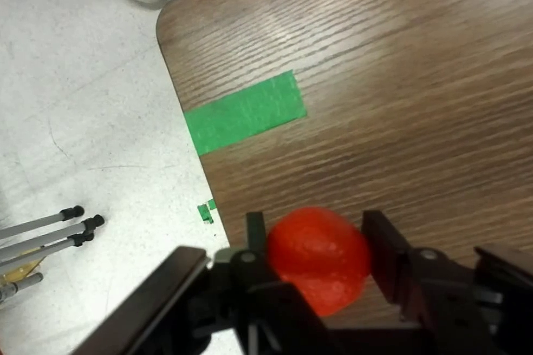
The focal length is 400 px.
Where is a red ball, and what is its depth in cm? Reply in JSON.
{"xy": [318, 260], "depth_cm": 14.4}
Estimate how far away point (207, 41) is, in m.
0.198
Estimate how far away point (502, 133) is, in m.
0.176
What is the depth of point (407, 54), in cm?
18.1
